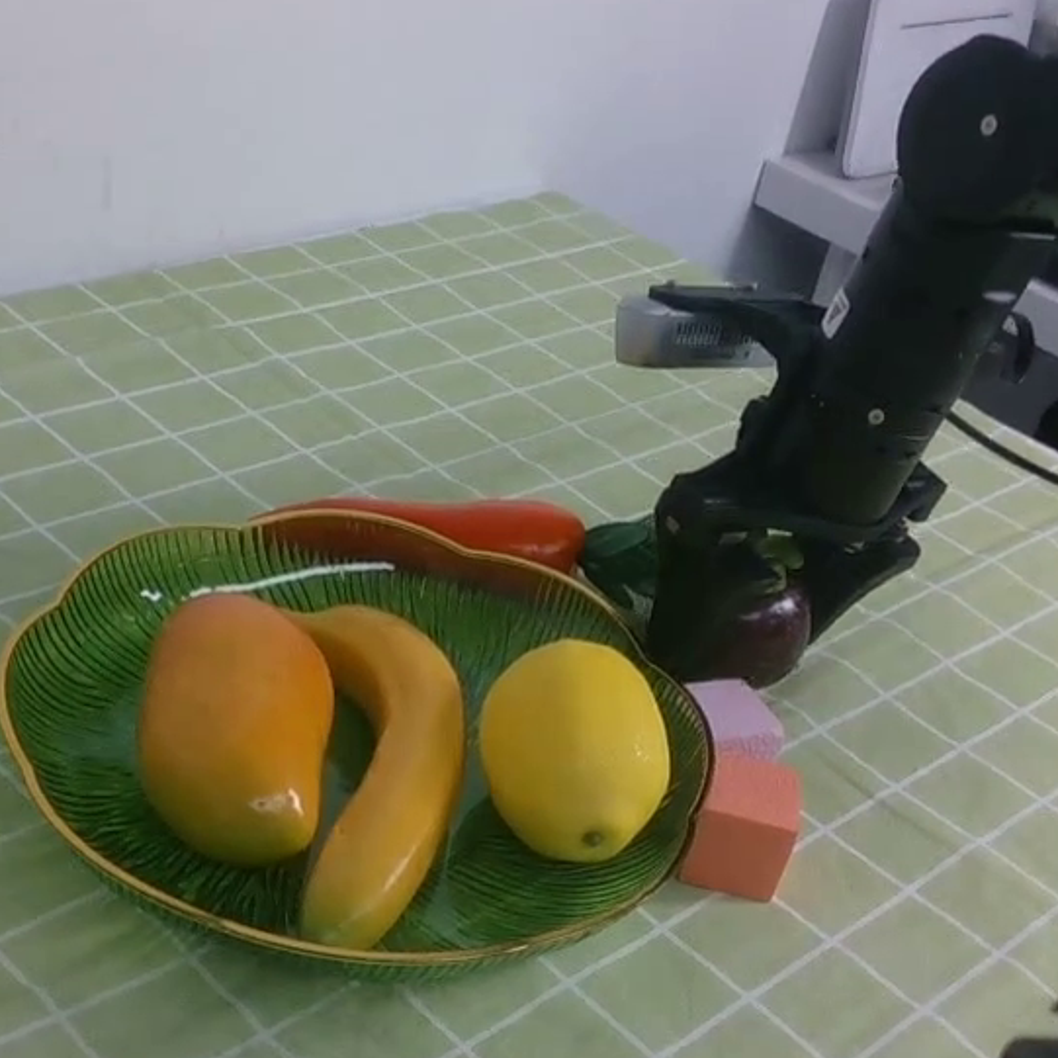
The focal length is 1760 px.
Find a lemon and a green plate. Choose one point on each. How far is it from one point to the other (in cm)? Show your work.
Lemon: at (572, 718), depth ≈ 58.3 cm
Green plate: at (511, 904), depth ≈ 58.9 cm
Difference across the image ≈ 6.5 cm
Depth difference = 58.9 - 58.3 = 0.6 cm
Straight-line distance = sqrt(difference across the image^2 + depth difference^2) = sqrt(6.5^2 + 0.6^2) = 6.5 cm
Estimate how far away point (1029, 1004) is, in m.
0.619
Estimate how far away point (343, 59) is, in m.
0.937
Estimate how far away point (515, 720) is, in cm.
59.2
